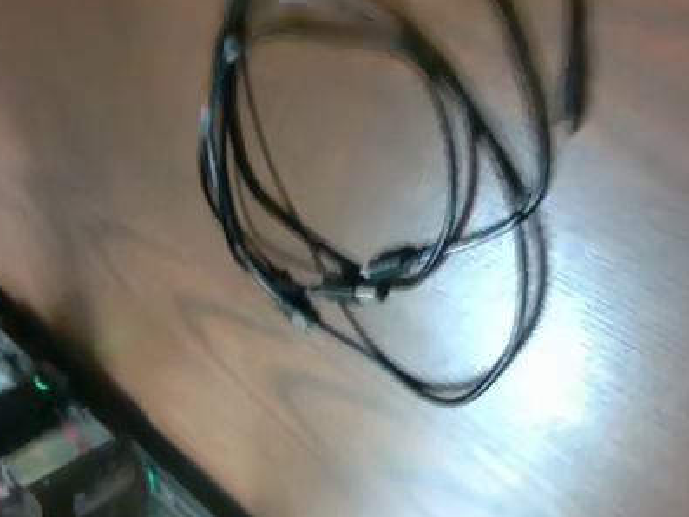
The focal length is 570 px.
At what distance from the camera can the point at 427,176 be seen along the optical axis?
25.4 centimetres

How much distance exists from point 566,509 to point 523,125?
0.191m

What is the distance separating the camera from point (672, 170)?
0.187 m

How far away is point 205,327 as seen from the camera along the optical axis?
0.422m

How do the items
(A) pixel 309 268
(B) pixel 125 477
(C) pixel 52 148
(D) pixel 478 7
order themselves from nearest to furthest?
(B) pixel 125 477 < (D) pixel 478 7 < (A) pixel 309 268 < (C) pixel 52 148

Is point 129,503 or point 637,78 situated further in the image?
point 637,78

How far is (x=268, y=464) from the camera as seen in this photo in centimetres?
43.9

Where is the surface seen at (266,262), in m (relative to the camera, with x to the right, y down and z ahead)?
(-0.046, 0.003, 0.350)

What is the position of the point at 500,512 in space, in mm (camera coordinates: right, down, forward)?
(87, 141, 300)

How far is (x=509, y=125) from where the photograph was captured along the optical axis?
22.1 centimetres

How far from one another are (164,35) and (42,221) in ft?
0.881

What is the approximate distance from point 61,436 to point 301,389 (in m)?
0.315

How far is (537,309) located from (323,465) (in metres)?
0.216

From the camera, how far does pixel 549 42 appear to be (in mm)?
201

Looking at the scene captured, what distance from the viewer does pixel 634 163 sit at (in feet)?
0.639

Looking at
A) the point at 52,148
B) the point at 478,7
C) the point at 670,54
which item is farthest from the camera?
the point at 52,148

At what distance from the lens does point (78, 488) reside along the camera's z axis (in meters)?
0.081

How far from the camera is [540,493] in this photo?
27.6 centimetres

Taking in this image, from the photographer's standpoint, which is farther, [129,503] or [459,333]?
[459,333]

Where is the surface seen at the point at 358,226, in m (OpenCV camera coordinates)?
(0.008, -0.016, 0.292)

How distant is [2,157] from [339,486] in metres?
0.407

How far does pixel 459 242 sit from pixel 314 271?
0.325ft

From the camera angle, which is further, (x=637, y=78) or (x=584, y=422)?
(x=584, y=422)
